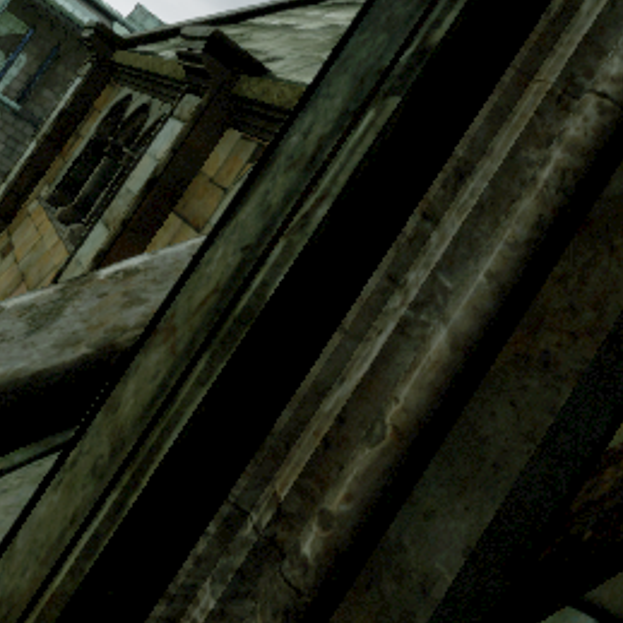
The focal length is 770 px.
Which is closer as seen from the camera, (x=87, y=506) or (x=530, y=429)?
(x=530, y=429)

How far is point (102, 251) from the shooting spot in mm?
6269

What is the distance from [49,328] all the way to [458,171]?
133cm

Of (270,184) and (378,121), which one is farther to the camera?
(270,184)

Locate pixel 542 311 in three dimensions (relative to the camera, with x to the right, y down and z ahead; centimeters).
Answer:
(33, -1, 115)

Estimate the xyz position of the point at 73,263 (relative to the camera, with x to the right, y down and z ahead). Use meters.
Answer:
(-2.12, -0.47, 6.73)

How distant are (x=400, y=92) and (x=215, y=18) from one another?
34.5 ft

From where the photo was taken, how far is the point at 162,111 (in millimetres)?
8127

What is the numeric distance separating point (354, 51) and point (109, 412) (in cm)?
73

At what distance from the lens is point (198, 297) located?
4.15 ft

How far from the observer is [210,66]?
609 cm

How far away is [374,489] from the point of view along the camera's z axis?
1126mm

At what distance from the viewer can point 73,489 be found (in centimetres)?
127

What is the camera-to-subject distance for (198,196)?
6341mm

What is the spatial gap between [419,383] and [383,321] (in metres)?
0.13

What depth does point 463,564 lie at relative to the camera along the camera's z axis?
1140 mm

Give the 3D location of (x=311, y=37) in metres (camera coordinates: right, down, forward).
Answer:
(-0.01, -2.98, 7.90)

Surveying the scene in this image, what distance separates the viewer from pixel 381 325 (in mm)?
1197

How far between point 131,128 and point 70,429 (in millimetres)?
7670

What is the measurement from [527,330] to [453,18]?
48cm
